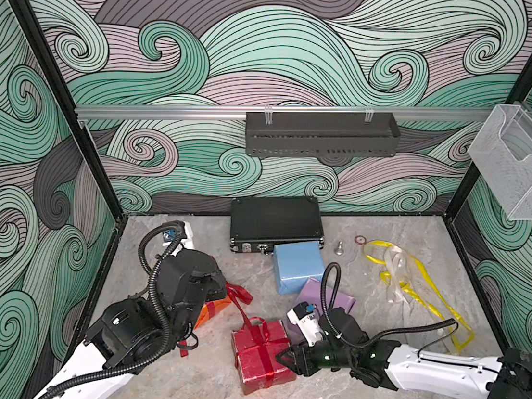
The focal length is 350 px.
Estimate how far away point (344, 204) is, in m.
1.251
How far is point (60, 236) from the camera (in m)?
0.948
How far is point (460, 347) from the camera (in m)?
0.912
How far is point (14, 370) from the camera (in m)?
0.777
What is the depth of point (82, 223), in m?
1.056
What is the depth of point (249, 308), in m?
0.998
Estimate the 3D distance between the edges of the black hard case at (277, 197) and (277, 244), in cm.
20.2
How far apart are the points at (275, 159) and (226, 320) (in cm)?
51.5
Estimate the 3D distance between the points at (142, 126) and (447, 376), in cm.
97.7
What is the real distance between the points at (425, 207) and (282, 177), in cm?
54.6
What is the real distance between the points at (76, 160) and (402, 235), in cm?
105.0
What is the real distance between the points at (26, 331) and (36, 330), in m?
0.036
